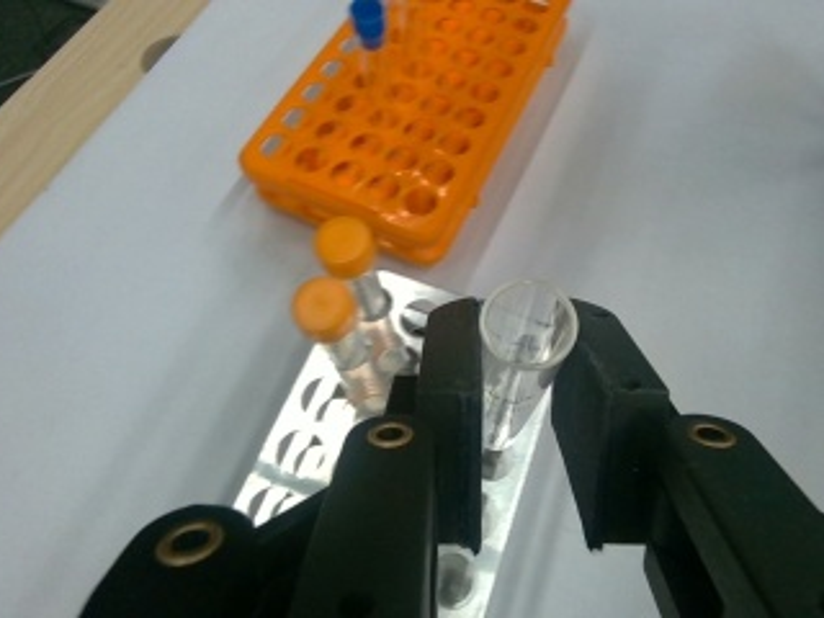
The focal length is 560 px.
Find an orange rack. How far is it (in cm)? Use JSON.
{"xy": [377, 148], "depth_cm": 32.2}
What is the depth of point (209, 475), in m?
0.282
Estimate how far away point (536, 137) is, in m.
0.385
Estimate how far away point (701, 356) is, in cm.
32.2
